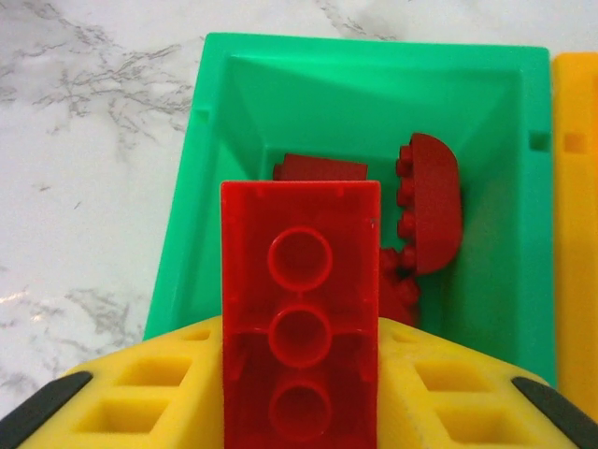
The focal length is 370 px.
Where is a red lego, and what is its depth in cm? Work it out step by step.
Pixel: (302, 240)
Edges: (223, 315), (377, 315)
Apparent size = 377 - 223 = 154 px
Physical size ≈ 3.1 cm
Depth = focal length · physical size / apparent size = 370 · 3.1 / 154 = 7.4 cm
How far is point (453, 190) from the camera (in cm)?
15.4
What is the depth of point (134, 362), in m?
0.070
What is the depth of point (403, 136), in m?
0.166
